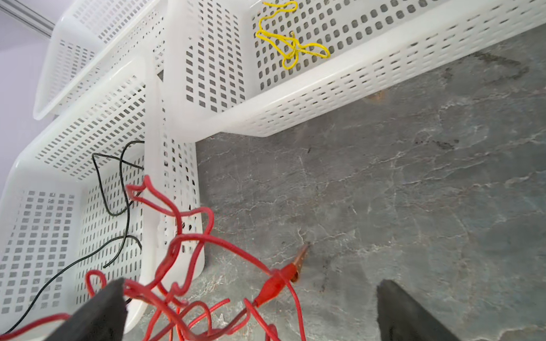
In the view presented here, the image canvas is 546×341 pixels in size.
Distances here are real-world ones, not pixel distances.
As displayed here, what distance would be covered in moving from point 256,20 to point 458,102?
0.250 metres

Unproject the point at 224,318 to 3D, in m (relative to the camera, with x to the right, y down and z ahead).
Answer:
(-0.048, 0.133, 0.270)

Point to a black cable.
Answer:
(123, 180)

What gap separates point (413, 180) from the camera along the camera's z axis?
221 mm

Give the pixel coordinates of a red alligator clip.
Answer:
(276, 282)

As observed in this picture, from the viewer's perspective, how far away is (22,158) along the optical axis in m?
0.392

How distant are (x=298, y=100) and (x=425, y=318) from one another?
15.2cm

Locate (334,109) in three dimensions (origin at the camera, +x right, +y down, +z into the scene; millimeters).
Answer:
(60, -58, 266)

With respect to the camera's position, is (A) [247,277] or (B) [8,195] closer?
(A) [247,277]

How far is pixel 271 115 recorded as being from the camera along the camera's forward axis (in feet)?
0.725

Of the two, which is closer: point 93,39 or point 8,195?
point 8,195

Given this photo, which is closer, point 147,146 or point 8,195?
point 147,146

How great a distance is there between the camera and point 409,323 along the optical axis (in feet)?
0.273

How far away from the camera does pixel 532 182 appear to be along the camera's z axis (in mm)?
188

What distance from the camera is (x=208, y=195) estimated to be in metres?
0.319

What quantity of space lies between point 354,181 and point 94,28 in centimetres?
62.0

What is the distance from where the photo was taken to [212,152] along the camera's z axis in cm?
33.3

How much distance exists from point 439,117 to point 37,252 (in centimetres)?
53.6

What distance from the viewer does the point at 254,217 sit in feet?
0.922
